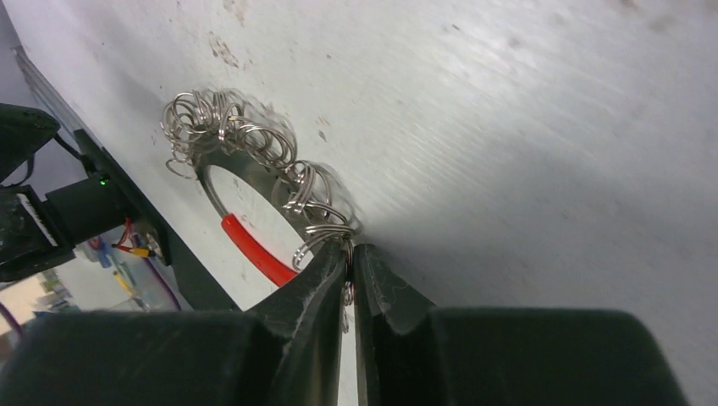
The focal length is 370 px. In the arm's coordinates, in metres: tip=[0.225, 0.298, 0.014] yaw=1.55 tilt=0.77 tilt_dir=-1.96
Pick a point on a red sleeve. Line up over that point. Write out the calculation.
Red sleeve: pixel (253, 249)
Where the gripper would land: (350, 246)
Error right in the picture ≈ -0.077 m
Error up in the picture ≈ -0.048 m
Picture right, in the arm's axes = (cos(yaw), sin(yaw)) = (cos(1.55), sin(1.55)) = (0.021, 1.000)
Picture up, in the arm's axes = (-sin(yaw), cos(yaw)) = (-1.000, 0.021)
Move = error right · picture right + error up · picture up = -0.077 · (0.021, 1.000) + (-0.048) · (-1.000, 0.021) = (0.046, -0.078) m
Goal = tip + move = (0.225, 0.298) + (0.046, -0.078) = (0.271, 0.220) m
Length of the move = √(0.046² + (-0.078)²) = 0.091 m
Lined up already (within 0.02 m)? 0.091 ≥ 0.02, so no
